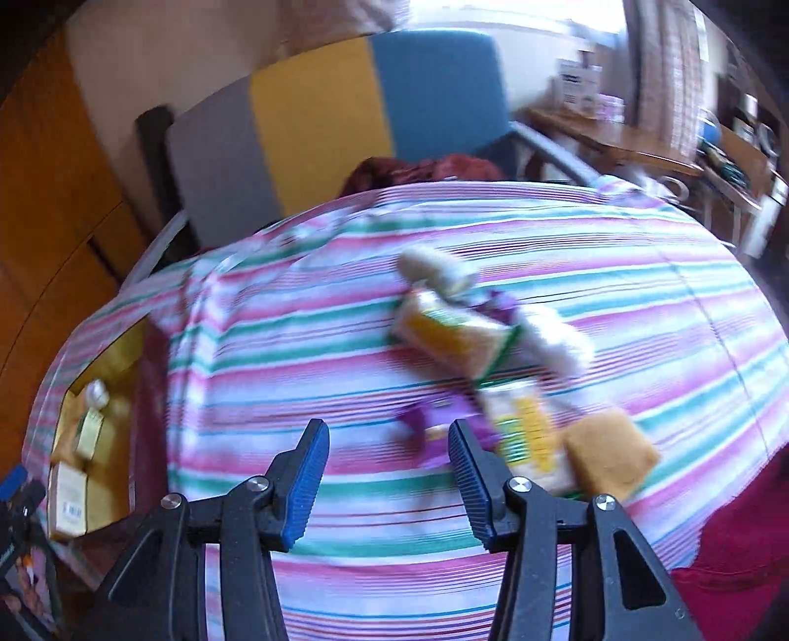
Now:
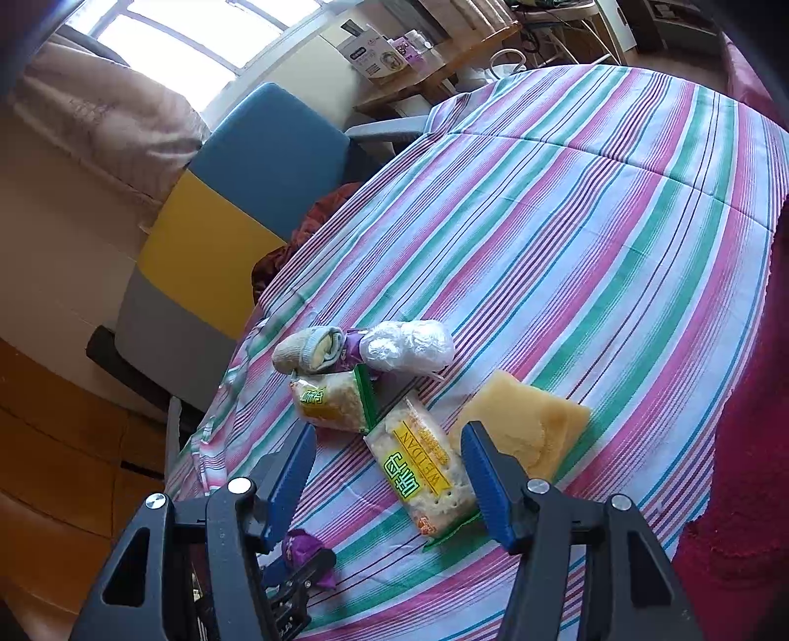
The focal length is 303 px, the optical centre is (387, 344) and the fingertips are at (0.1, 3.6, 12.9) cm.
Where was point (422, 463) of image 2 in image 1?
[535, 439]
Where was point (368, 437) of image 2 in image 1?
[484, 390]
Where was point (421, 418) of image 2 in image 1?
[544, 403]
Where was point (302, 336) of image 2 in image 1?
[446, 258]
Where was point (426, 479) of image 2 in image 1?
[535, 455]
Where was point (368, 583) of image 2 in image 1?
[397, 529]
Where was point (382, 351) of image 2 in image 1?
[541, 330]
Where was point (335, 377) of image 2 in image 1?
[479, 318]
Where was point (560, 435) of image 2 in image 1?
[647, 470]
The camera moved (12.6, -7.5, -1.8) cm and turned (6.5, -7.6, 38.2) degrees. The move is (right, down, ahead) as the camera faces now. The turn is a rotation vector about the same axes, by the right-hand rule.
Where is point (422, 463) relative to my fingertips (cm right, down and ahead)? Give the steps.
Same point in image 1: (535, 439)
Lens distortion: too large to triangulate
Depth ≈ 17.9 cm
Right of the camera ≈ 2.2 cm
Down from the camera ≈ 7.5 cm
Offset = (right, down, depth) − fingertips = (2.2, 7.5, 17.9) − (0.1, 3.6, 12.9) = (2.1, 3.9, 5.0) cm
If I closed now, would that point be between the fingertips? no
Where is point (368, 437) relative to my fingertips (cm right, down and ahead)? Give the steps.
Same point in image 1: (484, 390)
Lens distortion: small
With the camera's turn undone = (484, 390) rotated by (-6.5, 7.6, -38.2) degrees = (549, 338)
Parallax in x = 549 − 368 = 181 px
Pixels from centre = 549 − 387 = 162 px
Depth = (focal length × move right − pixels from centre × move ahead) ÷ parallax = (303 × 12.6 − 162 × (-1.8)) ÷ 181 = (3817.8 − (-291.6)) ÷ 181 = 4109.4 ÷ 181 = 22.7 cm
Right of the camera ≈ -1.5 cm
Down from the camera ≈ 7.2 cm
Offset = (right, down, depth) − fingertips = (-1.5, 7.2, 22.7) − (0.1, 3.6, 12.9) = (-1.6, 3.6, 9.8) cm
If I closed now, would that point be between the fingertips? no
